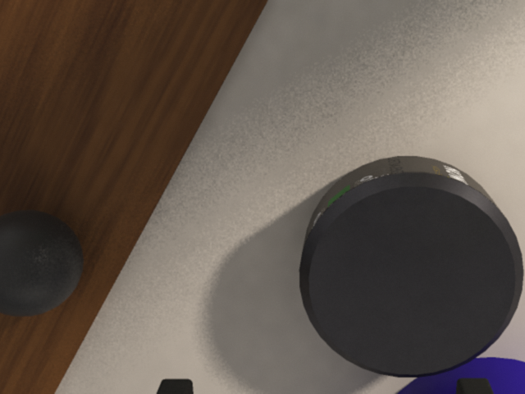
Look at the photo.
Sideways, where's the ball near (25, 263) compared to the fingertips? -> left: 111 mm
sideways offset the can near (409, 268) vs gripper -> right: 32 mm
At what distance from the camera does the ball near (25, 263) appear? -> 230 mm
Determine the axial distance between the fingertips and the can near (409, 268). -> 74 mm
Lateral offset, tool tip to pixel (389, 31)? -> right: 25 mm
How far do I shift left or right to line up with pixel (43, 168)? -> left: 118 mm
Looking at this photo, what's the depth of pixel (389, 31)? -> 239 mm
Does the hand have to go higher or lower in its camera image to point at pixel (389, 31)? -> up
